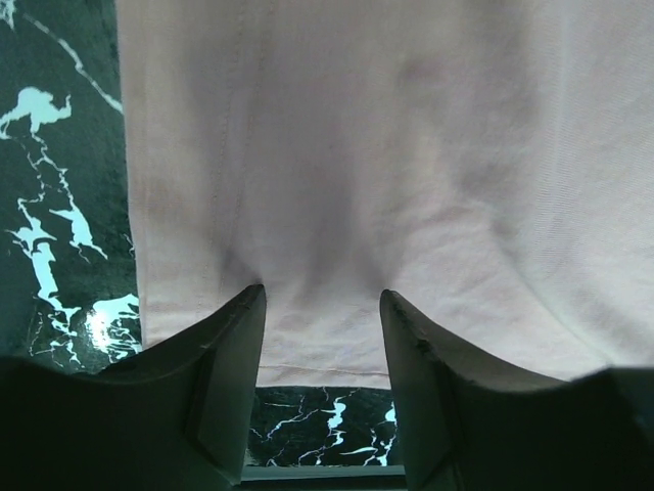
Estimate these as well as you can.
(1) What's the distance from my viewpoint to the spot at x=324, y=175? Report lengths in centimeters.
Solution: Roughly 12.2 centimetres from the viewpoint.
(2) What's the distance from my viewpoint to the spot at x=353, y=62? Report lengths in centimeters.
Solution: Roughly 9.9 centimetres from the viewpoint.
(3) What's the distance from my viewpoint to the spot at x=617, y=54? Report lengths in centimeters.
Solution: Roughly 10.1 centimetres from the viewpoint.
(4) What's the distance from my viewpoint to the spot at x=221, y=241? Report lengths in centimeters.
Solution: Roughly 13.6 centimetres from the viewpoint.
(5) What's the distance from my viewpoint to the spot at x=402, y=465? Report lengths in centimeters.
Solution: Roughly 28.1 centimetres from the viewpoint.
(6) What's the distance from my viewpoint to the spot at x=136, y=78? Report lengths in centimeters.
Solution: Roughly 10.0 centimetres from the viewpoint.
